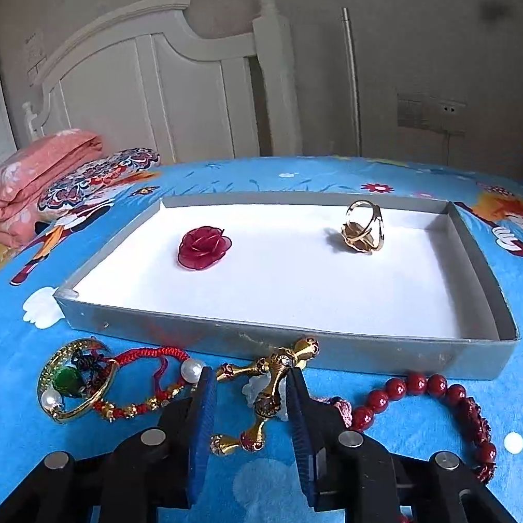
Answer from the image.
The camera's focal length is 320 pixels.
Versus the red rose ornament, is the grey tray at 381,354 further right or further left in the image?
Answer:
right
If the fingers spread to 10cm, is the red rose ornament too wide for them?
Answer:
Nope.
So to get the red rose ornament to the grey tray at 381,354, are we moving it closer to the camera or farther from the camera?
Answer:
closer
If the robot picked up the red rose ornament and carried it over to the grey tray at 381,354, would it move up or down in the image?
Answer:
down
